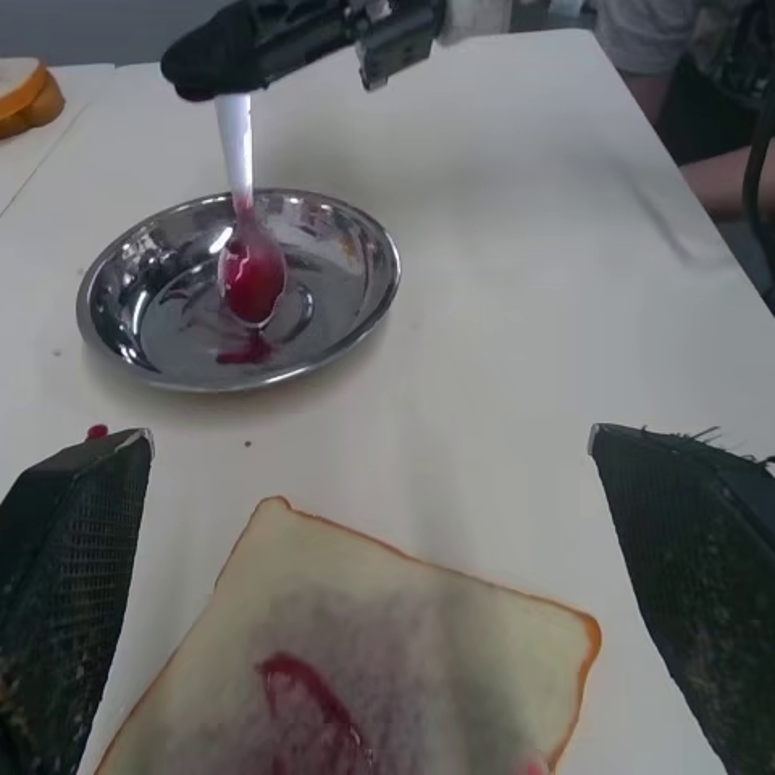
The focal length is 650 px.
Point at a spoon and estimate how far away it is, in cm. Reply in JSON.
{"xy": [251, 265], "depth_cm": 25.7}
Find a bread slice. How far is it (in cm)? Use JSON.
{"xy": [341, 654], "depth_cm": 17.3}
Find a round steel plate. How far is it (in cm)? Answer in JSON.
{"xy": [154, 315], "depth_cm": 29.6}
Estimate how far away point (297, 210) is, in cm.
30.9
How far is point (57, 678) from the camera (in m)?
0.065
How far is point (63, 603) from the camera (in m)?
0.067
